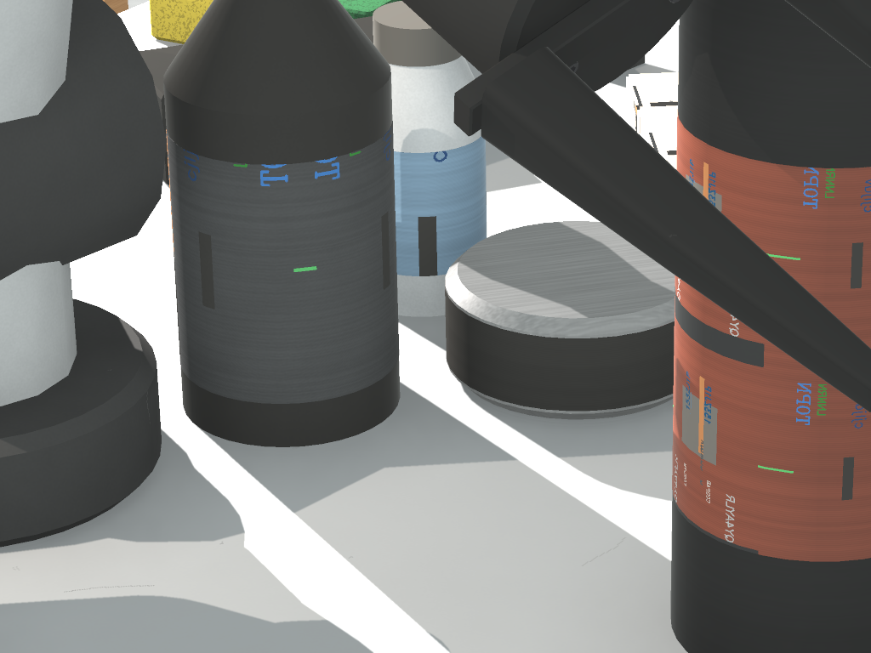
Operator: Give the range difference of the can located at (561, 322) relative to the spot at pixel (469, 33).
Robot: 263mm
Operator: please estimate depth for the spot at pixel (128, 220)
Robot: 911mm
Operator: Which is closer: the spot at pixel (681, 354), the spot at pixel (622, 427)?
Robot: the spot at pixel (681, 354)
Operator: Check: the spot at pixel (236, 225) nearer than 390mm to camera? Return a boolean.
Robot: false
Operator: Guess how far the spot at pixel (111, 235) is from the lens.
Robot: 913mm
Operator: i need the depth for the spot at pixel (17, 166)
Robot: 865mm
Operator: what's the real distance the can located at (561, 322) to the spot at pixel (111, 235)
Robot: 142mm
